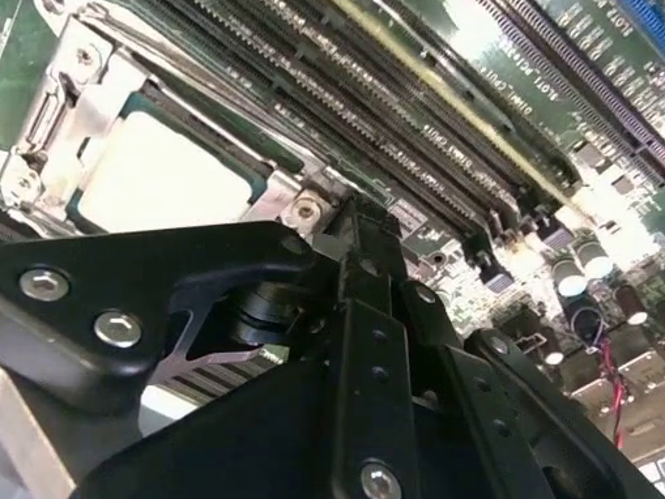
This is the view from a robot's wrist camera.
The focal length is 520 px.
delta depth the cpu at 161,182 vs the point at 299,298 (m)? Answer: 0.033
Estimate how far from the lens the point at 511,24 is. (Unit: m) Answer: 0.121
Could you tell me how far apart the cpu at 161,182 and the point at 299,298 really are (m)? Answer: 0.061
